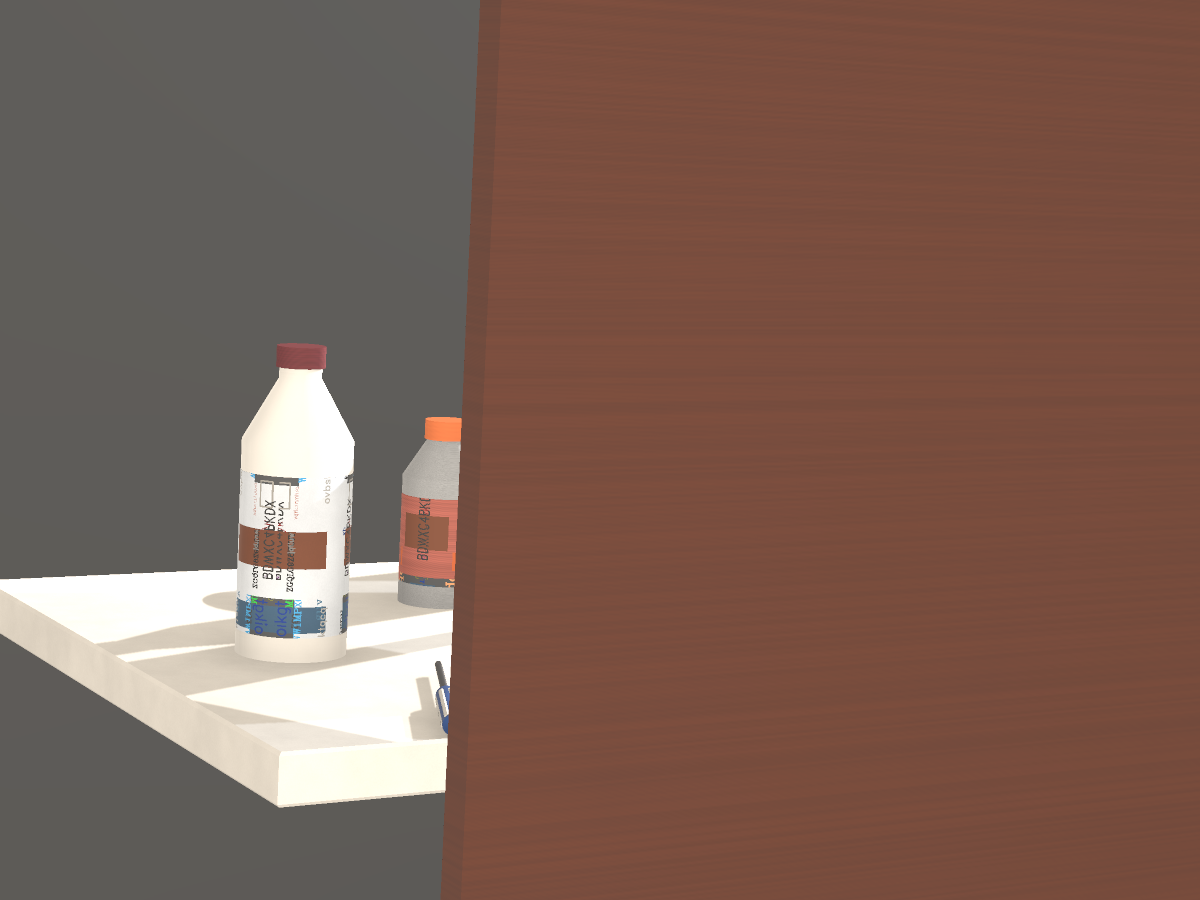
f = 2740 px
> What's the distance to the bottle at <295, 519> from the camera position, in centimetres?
about 164 centimetres
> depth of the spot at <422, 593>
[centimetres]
about 185 centimetres
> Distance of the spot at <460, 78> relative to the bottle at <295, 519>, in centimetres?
about 78 centimetres
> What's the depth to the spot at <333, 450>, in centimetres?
about 165 centimetres
